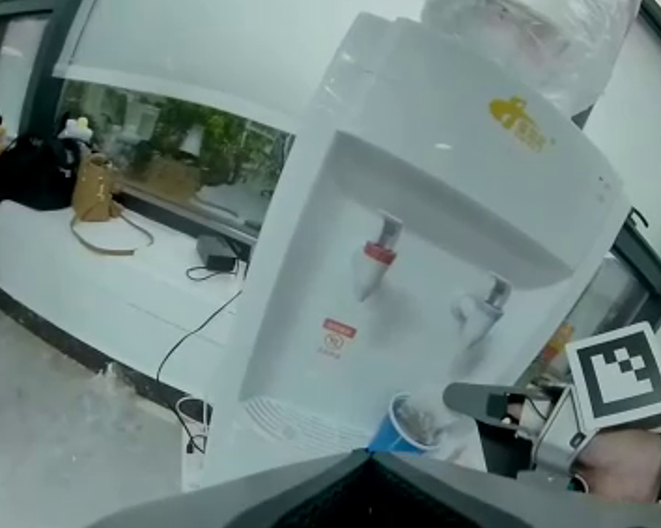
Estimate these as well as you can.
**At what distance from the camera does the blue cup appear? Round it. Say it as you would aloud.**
twenty-six centimetres

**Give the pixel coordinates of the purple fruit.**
purple fruit not found

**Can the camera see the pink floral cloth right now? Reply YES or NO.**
NO

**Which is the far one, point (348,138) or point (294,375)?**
point (294,375)

